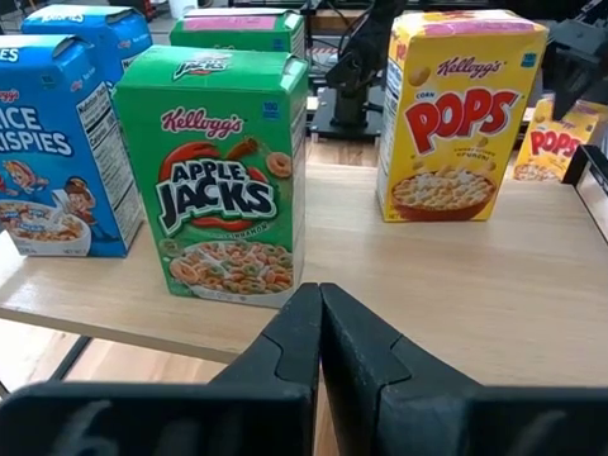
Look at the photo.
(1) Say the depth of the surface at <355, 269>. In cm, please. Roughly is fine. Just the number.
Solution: 25
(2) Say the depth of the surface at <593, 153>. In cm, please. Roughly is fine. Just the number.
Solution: 31
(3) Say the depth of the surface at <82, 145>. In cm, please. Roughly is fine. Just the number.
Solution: 21
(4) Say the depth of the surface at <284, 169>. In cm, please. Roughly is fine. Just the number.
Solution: 17
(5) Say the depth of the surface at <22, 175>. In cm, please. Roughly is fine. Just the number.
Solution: 22
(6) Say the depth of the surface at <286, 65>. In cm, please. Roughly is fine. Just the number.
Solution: 17
